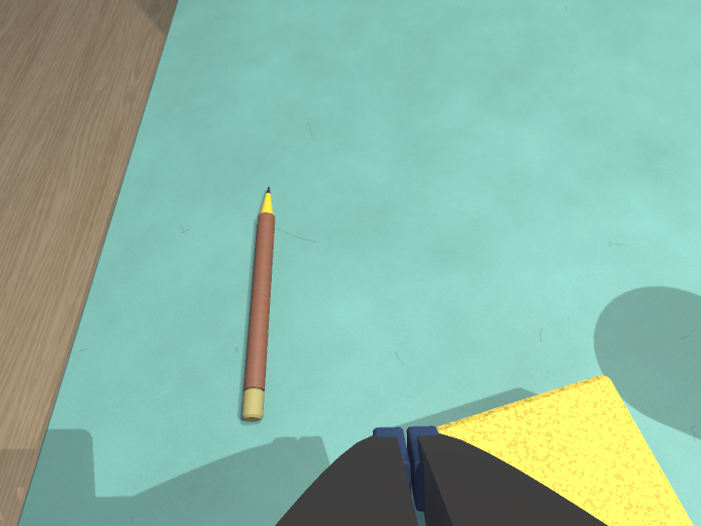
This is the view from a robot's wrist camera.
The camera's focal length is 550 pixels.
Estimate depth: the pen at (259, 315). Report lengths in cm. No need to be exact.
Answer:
24 cm
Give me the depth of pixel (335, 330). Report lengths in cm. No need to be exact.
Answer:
24 cm
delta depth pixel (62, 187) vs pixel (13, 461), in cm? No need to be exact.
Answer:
41 cm
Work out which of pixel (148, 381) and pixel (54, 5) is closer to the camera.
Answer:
pixel (148, 381)
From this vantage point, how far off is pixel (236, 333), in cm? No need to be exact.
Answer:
25 cm
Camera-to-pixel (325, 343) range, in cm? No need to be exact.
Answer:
24 cm
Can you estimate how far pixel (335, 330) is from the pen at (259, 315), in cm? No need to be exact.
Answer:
3 cm
